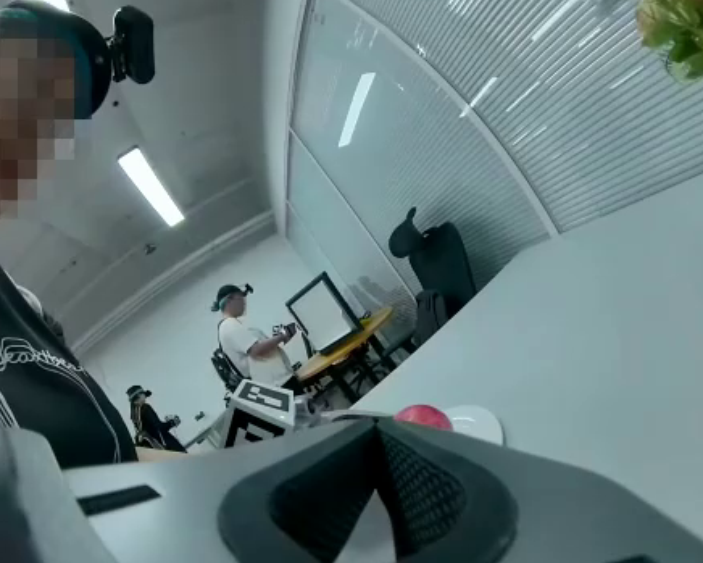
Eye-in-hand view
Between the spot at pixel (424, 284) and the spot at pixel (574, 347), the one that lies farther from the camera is the spot at pixel (424, 284).
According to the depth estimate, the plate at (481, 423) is 0.241 m from the camera.
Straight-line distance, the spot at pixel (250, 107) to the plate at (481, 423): 3.137 m.
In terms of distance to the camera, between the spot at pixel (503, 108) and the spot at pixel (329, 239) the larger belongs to the spot at pixel (329, 239).
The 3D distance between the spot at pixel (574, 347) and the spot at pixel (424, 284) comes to 1.094 m.
